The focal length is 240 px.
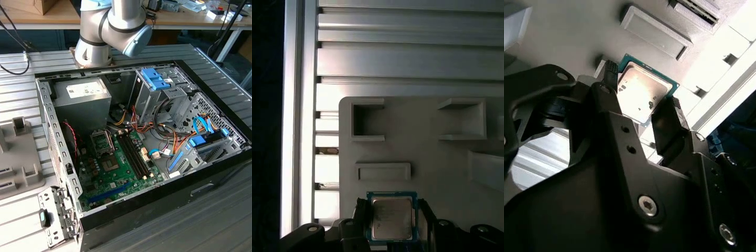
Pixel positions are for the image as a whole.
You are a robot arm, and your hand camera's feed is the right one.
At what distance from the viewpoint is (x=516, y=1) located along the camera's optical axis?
0.601 feet

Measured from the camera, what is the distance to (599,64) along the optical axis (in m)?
0.201

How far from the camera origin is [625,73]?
0.142m

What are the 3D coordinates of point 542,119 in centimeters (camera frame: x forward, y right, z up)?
(10.4, -3.9, 0.3)

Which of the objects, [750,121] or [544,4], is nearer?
[544,4]

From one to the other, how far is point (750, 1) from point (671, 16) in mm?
64

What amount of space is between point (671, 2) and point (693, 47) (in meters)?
0.042

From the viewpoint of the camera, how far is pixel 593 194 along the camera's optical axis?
70 mm

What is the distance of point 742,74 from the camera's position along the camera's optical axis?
0.738 ft

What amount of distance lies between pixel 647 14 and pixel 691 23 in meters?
0.039

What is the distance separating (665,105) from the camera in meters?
0.155

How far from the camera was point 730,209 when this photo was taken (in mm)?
85

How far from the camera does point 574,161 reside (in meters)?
0.106

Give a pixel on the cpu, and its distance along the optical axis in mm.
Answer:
(641, 87), 148 mm

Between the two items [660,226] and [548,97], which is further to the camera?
[548,97]

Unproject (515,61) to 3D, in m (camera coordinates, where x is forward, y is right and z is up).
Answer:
(0.210, -0.103, 0.058)

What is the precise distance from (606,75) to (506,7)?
0.105 metres

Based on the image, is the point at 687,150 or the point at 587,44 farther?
the point at 587,44
